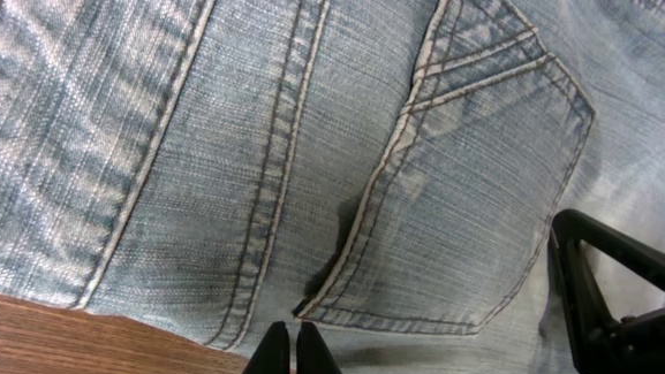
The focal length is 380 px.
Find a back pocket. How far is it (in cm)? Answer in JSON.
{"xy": [469, 178], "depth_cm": 14.5}
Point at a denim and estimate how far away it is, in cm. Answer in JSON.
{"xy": [225, 166], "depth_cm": 10.1}
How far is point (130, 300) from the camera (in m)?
0.098
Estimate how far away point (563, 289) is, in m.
0.194
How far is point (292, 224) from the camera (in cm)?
11.4
